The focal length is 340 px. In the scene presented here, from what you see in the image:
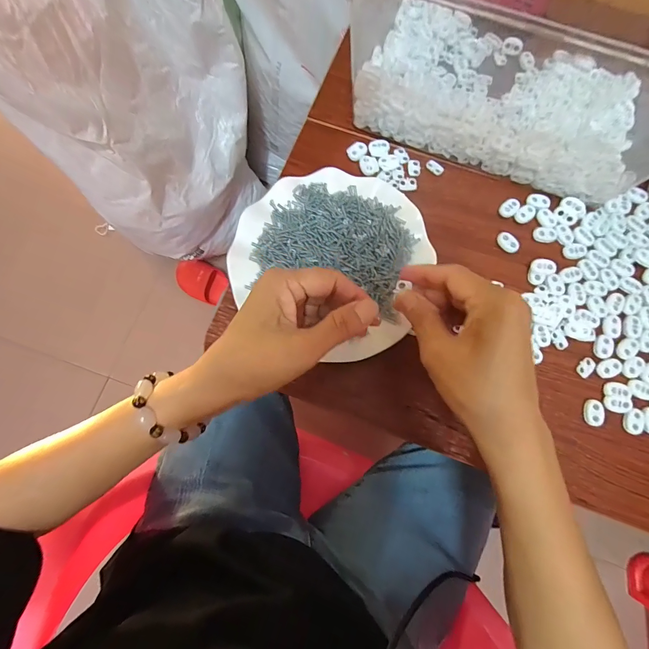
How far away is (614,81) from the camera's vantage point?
35.8 cm

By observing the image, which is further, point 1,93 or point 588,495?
point 1,93

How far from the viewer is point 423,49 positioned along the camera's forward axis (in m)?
0.38

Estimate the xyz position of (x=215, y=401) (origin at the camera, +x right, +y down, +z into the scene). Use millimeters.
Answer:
(-65, 46, 201)

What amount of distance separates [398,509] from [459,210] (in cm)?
35.5

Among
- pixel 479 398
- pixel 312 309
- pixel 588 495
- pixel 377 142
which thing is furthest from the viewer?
pixel 377 142

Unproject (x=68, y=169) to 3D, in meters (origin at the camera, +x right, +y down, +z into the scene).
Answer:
(-0.380, -0.230, 0.499)

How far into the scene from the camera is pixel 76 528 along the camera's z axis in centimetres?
30.2

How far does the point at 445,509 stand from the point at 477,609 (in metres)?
0.10

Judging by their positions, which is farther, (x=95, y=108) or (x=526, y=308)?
(x=95, y=108)

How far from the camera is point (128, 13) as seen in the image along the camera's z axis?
0.48 metres

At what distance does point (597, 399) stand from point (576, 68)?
35.5cm

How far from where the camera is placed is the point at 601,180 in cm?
33.3

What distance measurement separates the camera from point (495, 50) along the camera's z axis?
1.274 feet

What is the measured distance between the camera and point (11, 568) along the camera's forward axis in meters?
0.22

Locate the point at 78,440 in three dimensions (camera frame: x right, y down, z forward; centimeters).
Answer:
(-16.5, 7.8, 22.6)

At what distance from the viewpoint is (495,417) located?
0.651 feet

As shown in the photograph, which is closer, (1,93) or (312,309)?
(312,309)

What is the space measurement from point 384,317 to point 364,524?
0.898 ft

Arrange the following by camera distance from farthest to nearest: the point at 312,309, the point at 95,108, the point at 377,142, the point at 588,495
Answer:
the point at 95,108 > the point at 377,142 > the point at 588,495 > the point at 312,309

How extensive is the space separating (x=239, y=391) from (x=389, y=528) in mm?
317

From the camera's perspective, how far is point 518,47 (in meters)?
0.39

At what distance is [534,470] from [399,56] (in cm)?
41.6
